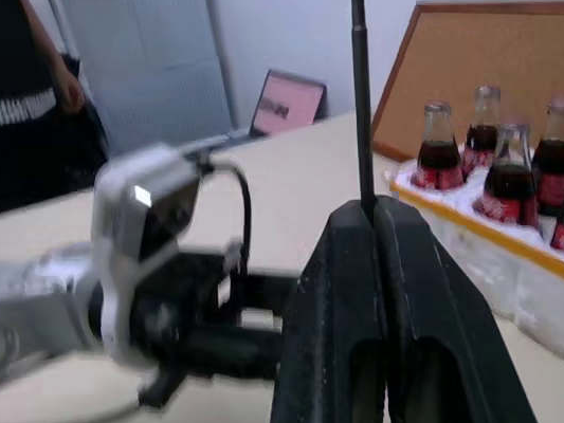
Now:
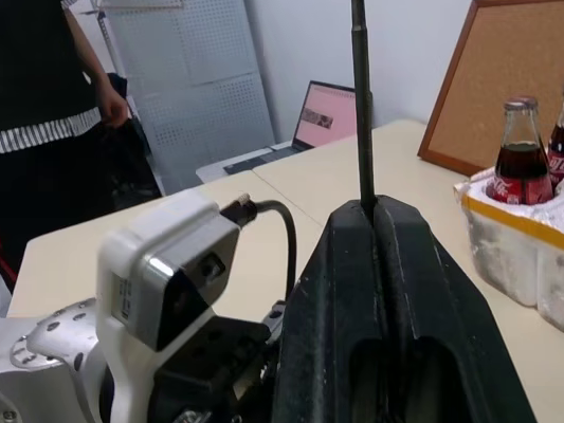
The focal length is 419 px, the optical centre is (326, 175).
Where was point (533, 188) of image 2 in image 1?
[446, 177]
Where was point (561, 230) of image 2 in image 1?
[461, 211]
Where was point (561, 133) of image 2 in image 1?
[473, 132]
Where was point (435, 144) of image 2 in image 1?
[379, 135]
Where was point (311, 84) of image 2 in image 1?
[269, 73]
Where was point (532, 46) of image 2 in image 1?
[463, 51]
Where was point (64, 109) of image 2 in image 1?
[16, 90]
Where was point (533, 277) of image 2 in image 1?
hidden
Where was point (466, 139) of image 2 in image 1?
[405, 132]
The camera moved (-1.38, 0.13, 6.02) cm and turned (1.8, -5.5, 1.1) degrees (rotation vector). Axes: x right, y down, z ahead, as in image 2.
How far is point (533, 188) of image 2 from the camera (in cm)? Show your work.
Same point in image 1: (446, 177)
Lens distortion: small
With the camera's turn undone = (446, 177) rotated by (-1.8, 5.5, -1.1) degrees = (491, 188)
Disparity in x = 491 - 533 = -42 px
Pixels from centre = 491 - 326 = 165 px
Depth = (focal length · move right - pixels from centre · move ahead) / disparity = (419 · (-1.38) - 165 · 6.02) / (-42) = (-578.22 - 993.3) / (-42) = -1571.52 / (-42) = 37.4 cm
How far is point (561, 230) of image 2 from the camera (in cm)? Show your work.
Same point in image 1: (461, 211)
Lens distortion: small
With the camera's turn undone = (461, 211) rotated by (-1.8, 5.5, -1.1) degrees = (508, 223)
Disparity in x = 508 - 561 = -53 px
Pixels from centre = 508 - 326 = 182 px
Depth = (focal length · move right - pixels from centre · move ahead) / disparity = (419 · (-1.38) - 182 · 6.02) / (-53) = (-578.22 - 1095.64) / (-53) = -1673.86 / (-53) = 31.6 cm
